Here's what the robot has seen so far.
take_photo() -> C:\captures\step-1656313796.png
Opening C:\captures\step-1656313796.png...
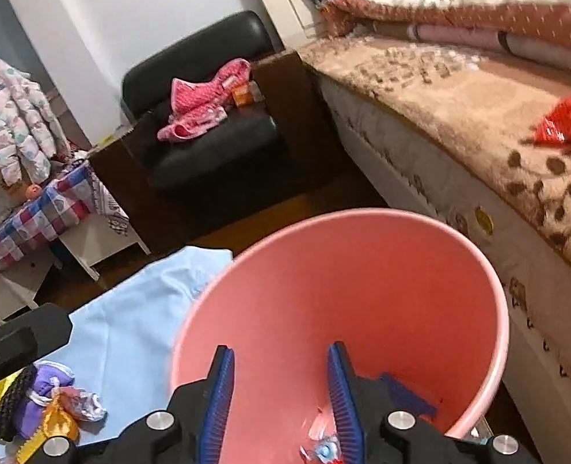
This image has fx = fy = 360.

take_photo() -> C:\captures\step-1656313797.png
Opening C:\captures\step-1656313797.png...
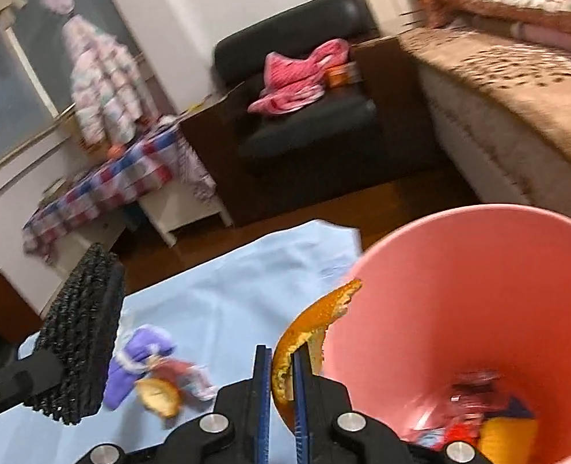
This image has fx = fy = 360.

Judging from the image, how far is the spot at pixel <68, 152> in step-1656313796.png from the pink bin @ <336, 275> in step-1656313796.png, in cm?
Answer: 183.9 centimeters
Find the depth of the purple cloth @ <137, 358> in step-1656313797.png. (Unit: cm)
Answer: 31.5 centimeters
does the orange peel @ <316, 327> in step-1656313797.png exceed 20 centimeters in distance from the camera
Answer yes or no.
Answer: no
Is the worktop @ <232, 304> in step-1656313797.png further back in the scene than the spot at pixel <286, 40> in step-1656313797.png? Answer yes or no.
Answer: no
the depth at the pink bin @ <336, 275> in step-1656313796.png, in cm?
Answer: 31.3 centimeters
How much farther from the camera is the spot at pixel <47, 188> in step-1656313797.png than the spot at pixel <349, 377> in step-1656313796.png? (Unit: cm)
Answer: 191.6 centimeters
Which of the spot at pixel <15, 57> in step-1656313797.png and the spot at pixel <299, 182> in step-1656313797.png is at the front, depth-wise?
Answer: the spot at pixel <299, 182> in step-1656313797.png
